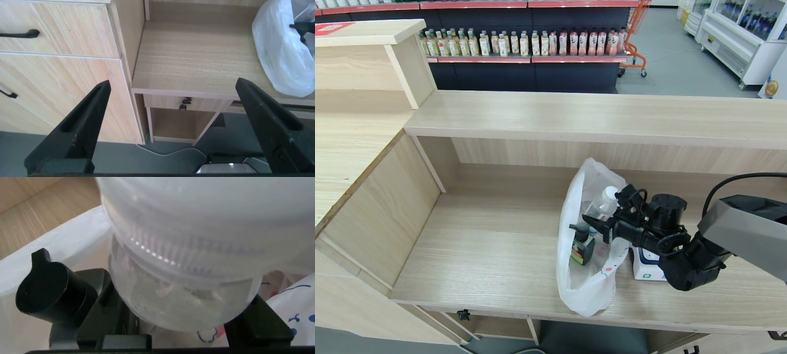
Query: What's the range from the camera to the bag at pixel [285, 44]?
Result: Approx. 38.5 cm.
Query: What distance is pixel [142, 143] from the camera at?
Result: Approx. 92.8 cm.
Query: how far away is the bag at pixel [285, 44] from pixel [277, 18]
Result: Approx. 10.3 cm.
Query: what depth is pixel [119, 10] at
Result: Approx. 29.4 cm.
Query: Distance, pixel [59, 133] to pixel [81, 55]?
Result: Approx. 31.6 cm.
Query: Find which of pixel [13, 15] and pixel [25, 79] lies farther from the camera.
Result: Pixel [25, 79].
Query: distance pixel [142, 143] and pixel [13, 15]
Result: Approx. 78.9 cm.
